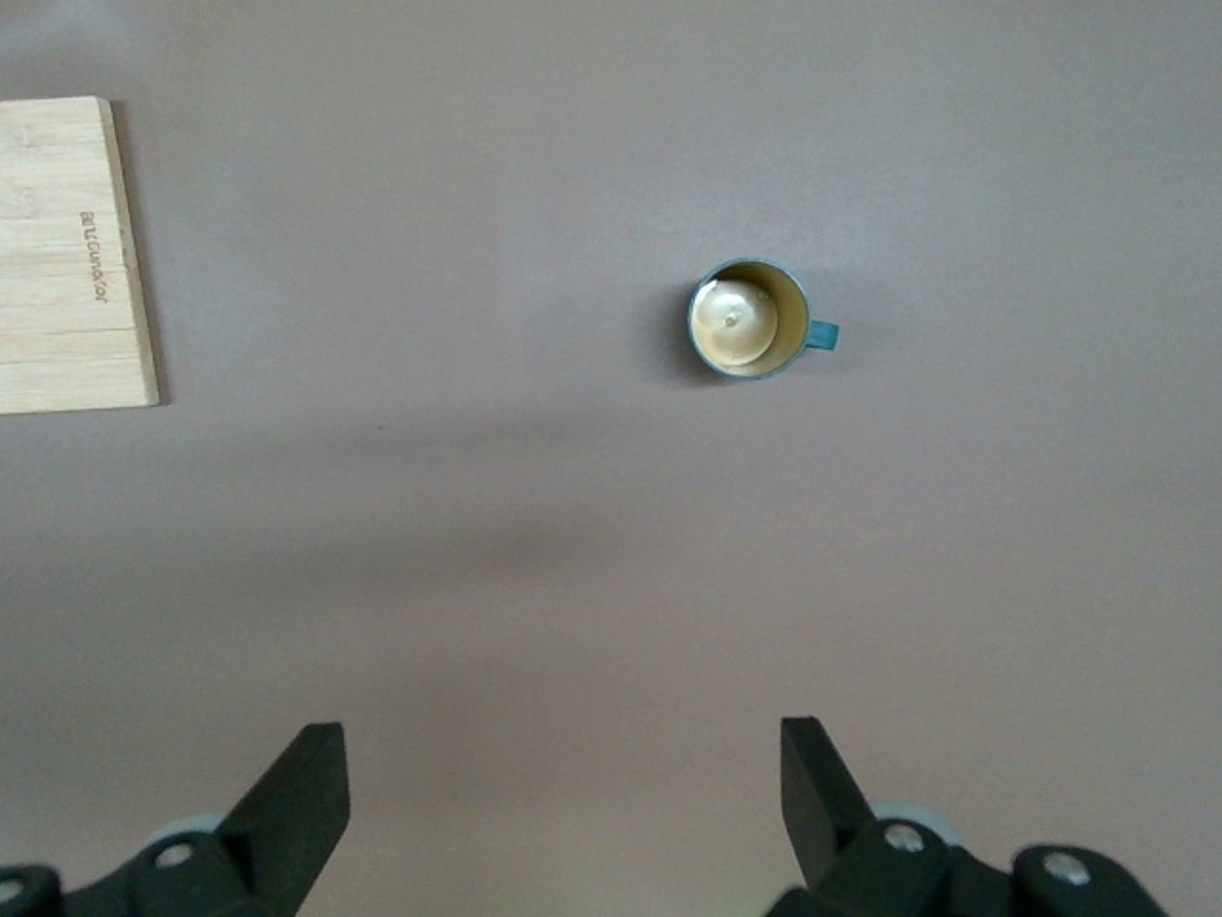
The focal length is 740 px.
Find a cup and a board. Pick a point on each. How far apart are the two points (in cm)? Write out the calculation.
Cup: pixel (749, 310), depth ≈ 58.6 cm
Board: pixel (73, 329), depth ≈ 59.5 cm
Difference across the image ≈ 54.7 cm
Depth difference = 59.5 - 58.6 = 0.9 cm
Straight-line distance = √(difference across the image² + depth difference²) = √(54.7² + 0.9²) = 54.7 cm
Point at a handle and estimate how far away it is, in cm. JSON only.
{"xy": [821, 335], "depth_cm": 55.8}
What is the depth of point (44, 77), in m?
0.575
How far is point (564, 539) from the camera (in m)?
0.627
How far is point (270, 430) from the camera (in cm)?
62.0
